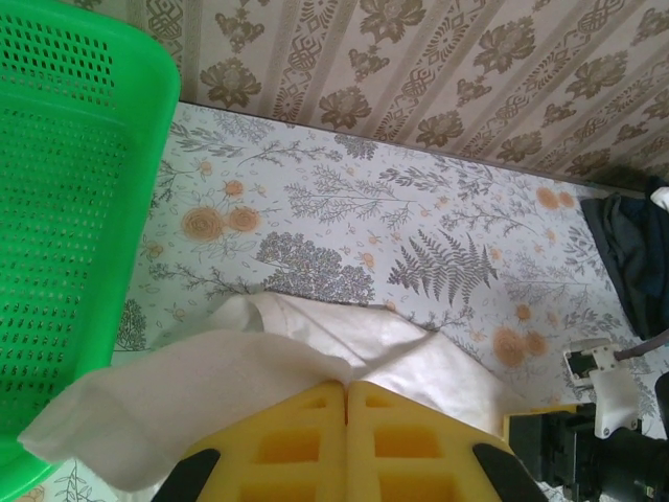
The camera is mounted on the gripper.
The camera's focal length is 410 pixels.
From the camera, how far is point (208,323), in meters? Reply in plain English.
The depth is 0.369 metres.
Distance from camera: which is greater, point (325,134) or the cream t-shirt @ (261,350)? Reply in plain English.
Farther: point (325,134)
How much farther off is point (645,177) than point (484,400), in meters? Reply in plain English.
By about 0.274 metres.
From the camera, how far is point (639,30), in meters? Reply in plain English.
Close to 0.441 metres.
